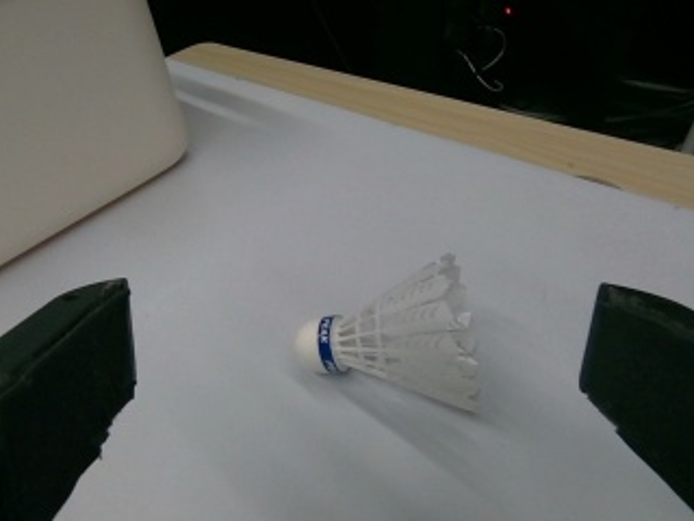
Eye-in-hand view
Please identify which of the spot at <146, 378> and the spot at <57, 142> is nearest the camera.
the spot at <146, 378>

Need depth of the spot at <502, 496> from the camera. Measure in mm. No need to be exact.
180 mm

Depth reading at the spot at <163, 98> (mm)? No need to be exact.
329 mm

